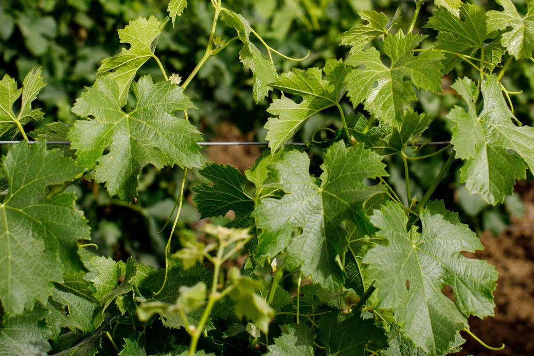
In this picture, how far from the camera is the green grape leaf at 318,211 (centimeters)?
Estimated at 80.8 centimeters.
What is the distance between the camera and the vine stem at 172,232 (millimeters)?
The camera is 871 millimeters from the vine stem at 172,232.
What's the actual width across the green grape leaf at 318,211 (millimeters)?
About 128 millimeters.
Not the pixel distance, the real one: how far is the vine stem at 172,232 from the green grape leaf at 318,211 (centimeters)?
Straight line: 16.5 centimeters.
